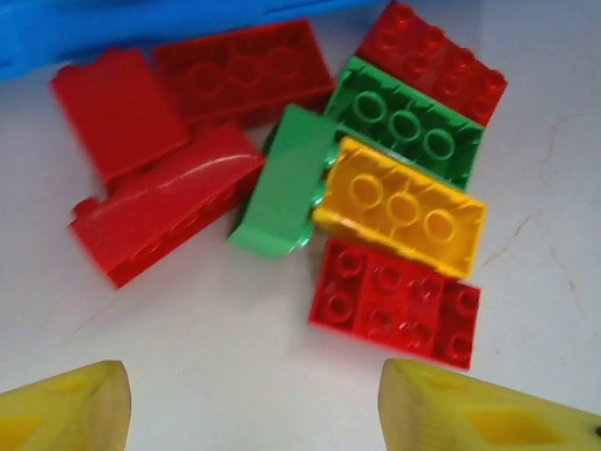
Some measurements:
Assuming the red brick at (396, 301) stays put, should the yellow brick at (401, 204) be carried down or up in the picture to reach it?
Down
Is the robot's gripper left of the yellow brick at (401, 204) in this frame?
Yes
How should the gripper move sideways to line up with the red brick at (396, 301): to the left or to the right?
Right
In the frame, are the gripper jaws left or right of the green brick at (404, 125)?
Left
